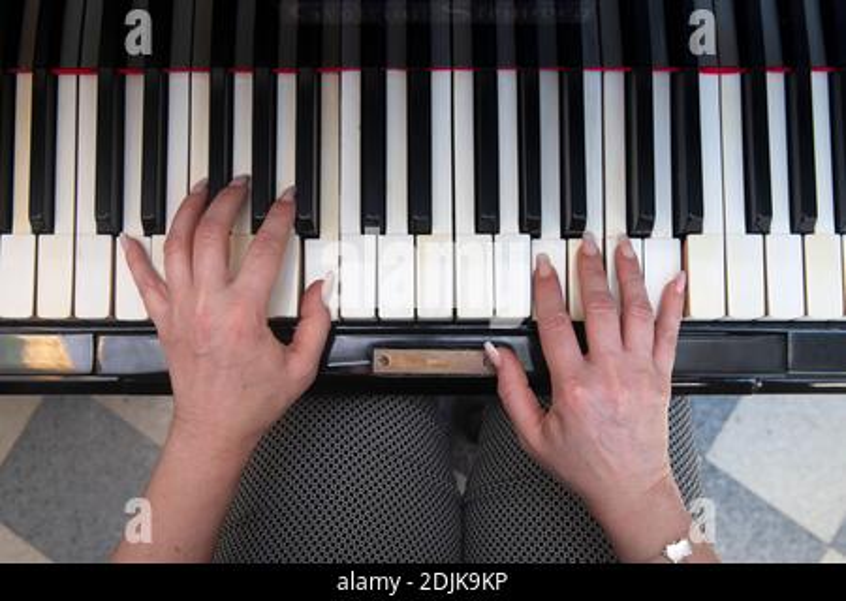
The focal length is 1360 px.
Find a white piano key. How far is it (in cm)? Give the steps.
Position in the image: (395, 211)
Opposite edges: (395, 318), (397, 72)
Span in the image = √((397 − 395)² + (318 − 72)²) = 246 px
Physical span ≈ 14.4 cm
Distance from the camera = focal length × physical span / span in the image = 1360 × 14.4 / 246 = 79.6 cm
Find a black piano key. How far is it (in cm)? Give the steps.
Position in the image: (529, 151)
Opposite edges: (527, 68), (532, 235)
Span in the image = √((532 − 527)² + (235 − 68)²) = 167 px
Physical span ≈ 9.8 cm
Distance from the camera = focal length × physical span / span in the image = 1360 × 9.8 / 167 = 79.8 cm
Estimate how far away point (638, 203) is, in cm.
78.9
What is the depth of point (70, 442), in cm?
110.7
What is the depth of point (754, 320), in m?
0.80
